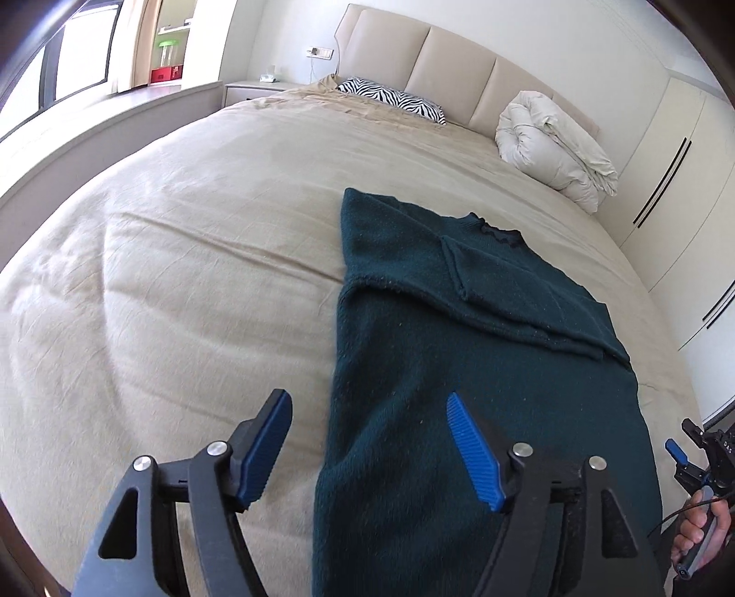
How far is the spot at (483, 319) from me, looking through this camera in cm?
The camera is 26.1 cm from the spot at (483, 319).

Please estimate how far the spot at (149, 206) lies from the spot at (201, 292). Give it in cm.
About 15.4 cm apart.

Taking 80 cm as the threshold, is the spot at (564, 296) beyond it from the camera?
No.

